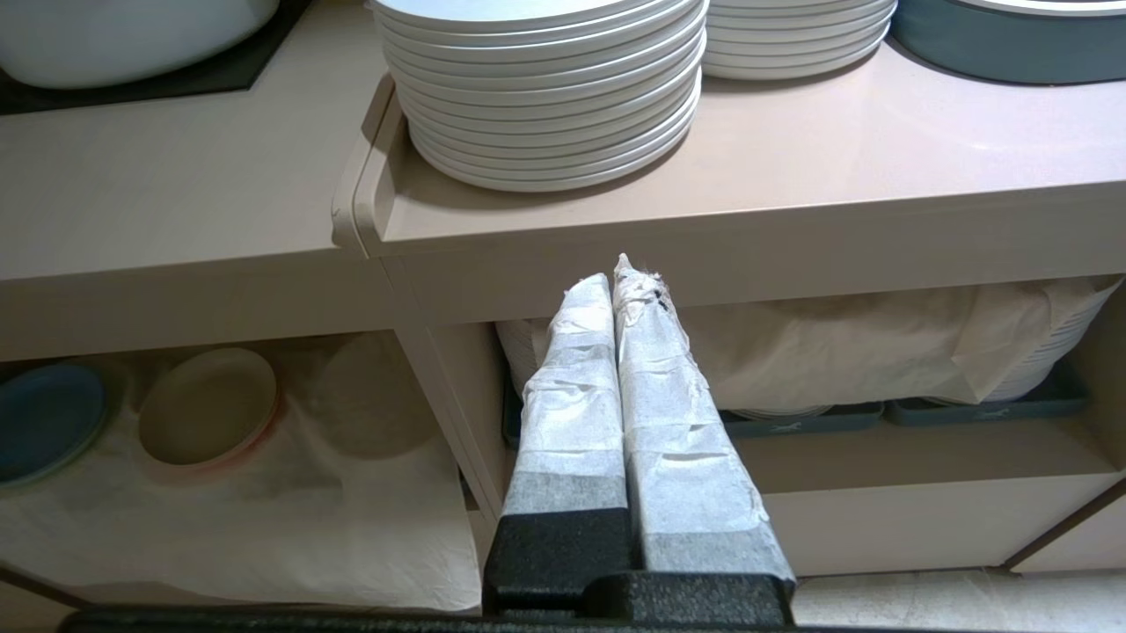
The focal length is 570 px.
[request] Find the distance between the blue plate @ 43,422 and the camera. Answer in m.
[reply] I'd estimate 0.838m.
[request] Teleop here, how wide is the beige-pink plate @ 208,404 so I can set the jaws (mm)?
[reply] Close to 200mm.
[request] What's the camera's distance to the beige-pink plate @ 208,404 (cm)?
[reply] The depth is 83.2cm.
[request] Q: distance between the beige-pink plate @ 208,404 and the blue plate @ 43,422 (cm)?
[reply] They're about 25.4cm apart.
